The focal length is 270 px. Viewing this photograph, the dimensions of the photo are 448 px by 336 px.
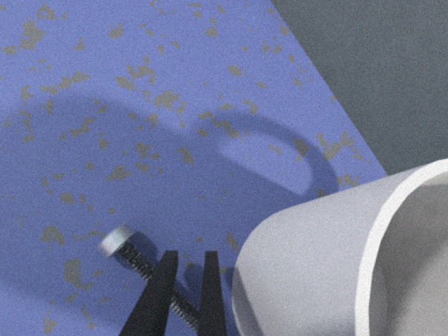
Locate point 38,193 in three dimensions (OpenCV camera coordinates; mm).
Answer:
(-79, 11, 113)

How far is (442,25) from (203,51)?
355 millimetres

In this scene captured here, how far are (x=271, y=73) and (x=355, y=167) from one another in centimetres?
7.5

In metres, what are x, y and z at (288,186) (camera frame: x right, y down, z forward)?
(0.035, 0.011, 0.146)

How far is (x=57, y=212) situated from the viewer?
0.113 metres

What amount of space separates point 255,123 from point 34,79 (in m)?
0.111

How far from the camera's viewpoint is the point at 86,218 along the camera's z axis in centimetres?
11.5

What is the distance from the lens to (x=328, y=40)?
1.591 feet

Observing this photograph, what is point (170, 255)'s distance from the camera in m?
0.103

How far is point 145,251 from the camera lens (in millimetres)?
118

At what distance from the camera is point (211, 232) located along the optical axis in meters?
0.128

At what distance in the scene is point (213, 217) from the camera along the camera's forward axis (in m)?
0.130

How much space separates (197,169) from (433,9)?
1.298ft

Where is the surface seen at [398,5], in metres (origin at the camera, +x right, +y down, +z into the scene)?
(0.231, -0.213, 0.379)

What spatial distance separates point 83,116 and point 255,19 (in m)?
0.119

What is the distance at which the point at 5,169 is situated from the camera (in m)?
0.113

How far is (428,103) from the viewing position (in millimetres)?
398
